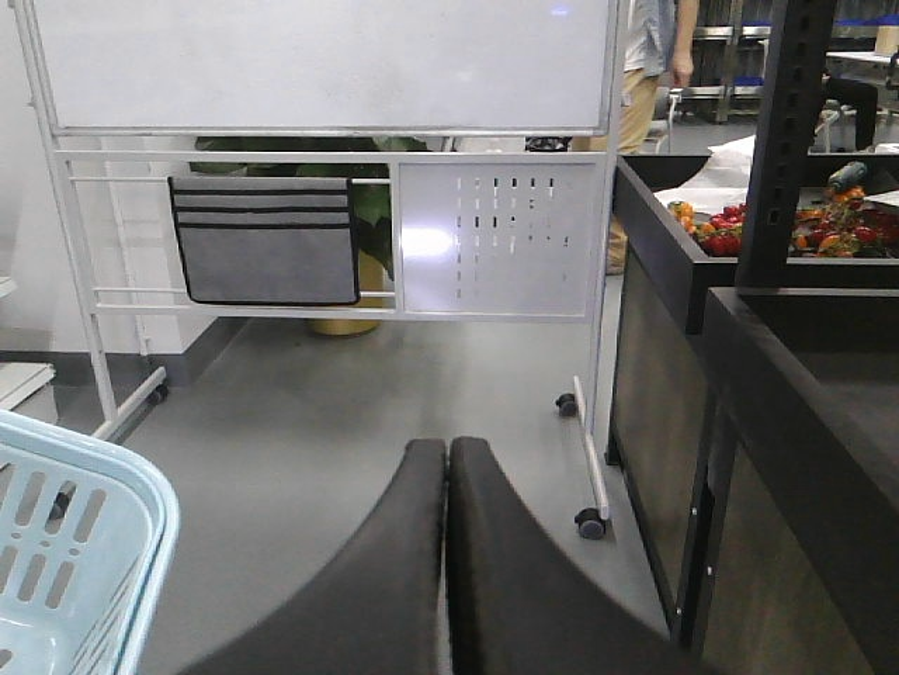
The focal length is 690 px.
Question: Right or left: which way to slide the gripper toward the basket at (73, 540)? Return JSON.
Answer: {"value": "left"}

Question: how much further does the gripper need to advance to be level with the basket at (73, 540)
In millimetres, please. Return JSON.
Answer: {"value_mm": 229}

